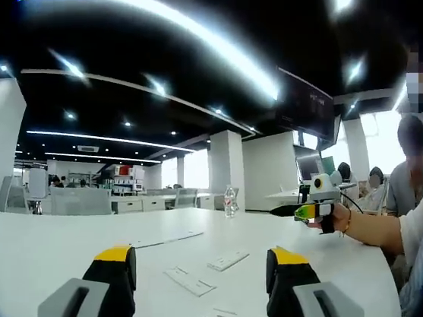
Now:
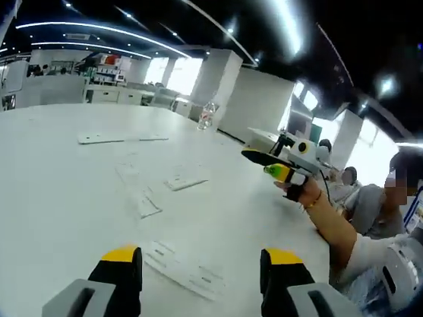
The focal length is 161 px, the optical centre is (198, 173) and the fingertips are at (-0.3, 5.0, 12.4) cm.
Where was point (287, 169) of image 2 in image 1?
[313, 206]
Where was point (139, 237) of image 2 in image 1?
[200, 310]
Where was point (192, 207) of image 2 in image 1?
[242, 278]
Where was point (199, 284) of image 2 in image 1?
out of view
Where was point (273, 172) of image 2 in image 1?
[302, 214]
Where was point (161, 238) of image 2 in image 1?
[220, 306]
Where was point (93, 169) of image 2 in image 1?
[142, 268]
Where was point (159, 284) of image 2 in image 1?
out of view
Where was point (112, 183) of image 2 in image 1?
[164, 276]
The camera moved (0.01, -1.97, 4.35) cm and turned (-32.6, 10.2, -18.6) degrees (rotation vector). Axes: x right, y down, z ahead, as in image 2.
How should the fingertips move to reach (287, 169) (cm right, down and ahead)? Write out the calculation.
Match in image 1: (313, 206)
Lens distortion: too large to triangulate
Depth ~ 25.1 cm
Right of the camera ~ 15.6 cm
Down from the camera ~ -0.7 cm
Offset = (right, down, depth) - fingertips = (15.6, -0.7, 25.1) - (-0.3, 5.0, 12.4) = (15.9, -5.7, 12.7) cm
Would closing now pinch that exact spot? no
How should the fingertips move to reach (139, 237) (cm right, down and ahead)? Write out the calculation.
Match in image 1: (200, 310)
Lens distortion: too large to triangulate
Depth ~ 17.4 cm
Right of the camera ~ -7.1 cm
Down from the camera ~ 7.7 cm
Offset = (right, down, depth) - fingertips = (-7.1, 7.7, 17.4) - (-0.3, 5.0, 12.4) = (-6.8, 2.7, 5.0) cm
Would closing now pinch that exact spot? no
